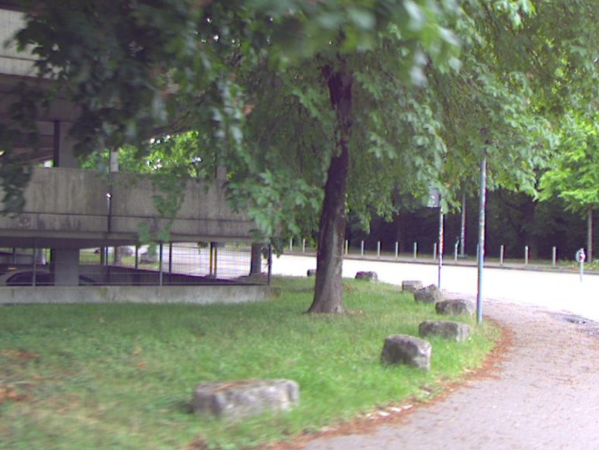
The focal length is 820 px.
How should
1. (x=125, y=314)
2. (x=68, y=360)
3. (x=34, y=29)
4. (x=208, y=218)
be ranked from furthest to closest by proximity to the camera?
(x=208, y=218) > (x=125, y=314) > (x=68, y=360) > (x=34, y=29)

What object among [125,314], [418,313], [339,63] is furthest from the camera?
[418,313]

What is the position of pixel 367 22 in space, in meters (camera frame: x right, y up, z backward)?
(0.25, 0.75, -3.23)

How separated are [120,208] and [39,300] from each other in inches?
145

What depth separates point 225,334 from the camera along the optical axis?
32.1ft

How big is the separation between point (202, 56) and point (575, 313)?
39.5 feet

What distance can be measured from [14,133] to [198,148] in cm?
313

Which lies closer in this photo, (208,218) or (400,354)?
(400,354)

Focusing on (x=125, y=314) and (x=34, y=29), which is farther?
(x=125, y=314)

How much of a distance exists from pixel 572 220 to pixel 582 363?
43.6m

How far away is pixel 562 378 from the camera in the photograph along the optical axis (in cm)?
862

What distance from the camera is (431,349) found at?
8217 millimetres

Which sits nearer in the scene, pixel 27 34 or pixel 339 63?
pixel 27 34

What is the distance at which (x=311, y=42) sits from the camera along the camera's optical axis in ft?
11.0

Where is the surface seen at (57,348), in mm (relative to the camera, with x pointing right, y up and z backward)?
(-2345, -1142, -7752)

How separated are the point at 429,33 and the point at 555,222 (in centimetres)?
4565

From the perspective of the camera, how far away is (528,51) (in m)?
12.3

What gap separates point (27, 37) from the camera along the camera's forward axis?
5.79 m

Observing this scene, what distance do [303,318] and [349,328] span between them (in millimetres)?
1263

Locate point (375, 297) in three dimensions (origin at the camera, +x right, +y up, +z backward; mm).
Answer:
(1541, -1461, -17527)

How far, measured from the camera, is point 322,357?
27.7 feet

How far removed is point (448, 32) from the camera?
10.8ft

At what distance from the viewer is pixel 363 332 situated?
10077mm
